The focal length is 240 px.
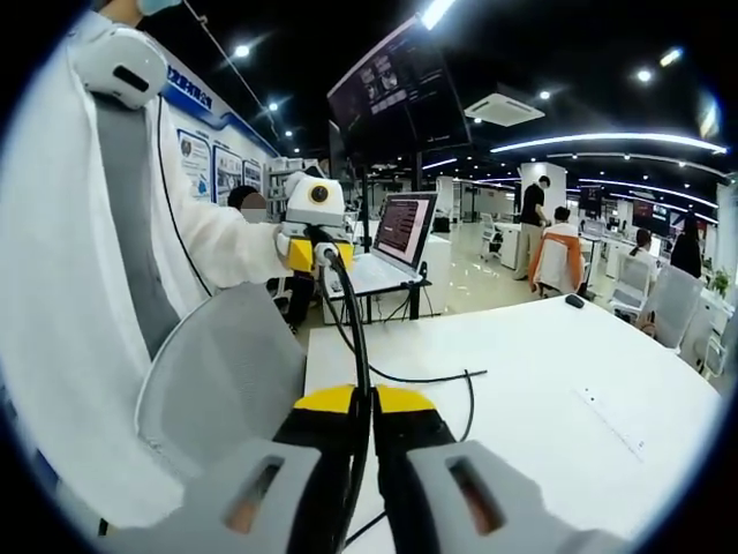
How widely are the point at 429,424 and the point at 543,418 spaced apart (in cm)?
45.8

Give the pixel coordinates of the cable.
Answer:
(356, 329)

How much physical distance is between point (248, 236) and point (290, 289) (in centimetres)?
170.4

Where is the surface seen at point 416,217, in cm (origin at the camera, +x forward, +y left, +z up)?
(68.8, -13.8, 17.7)

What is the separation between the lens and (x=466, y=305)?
2680mm

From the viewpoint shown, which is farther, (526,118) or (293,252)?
(526,118)

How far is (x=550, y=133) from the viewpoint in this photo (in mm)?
2956

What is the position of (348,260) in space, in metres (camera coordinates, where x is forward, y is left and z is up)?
(0.227, 0.020, 0.016)

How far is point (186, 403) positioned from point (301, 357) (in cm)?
36.9

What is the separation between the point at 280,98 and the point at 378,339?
136.23 inches

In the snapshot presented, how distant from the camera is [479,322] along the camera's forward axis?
27.87 inches

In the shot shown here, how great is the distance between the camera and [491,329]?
66.0 cm

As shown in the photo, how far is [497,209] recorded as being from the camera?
526.5 centimetres

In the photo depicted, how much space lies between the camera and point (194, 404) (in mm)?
205

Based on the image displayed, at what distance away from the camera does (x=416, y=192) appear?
0.71m

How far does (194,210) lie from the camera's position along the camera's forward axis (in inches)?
13.03

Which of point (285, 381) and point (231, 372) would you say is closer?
point (231, 372)

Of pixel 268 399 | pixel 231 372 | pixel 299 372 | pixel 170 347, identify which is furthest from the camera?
pixel 299 372
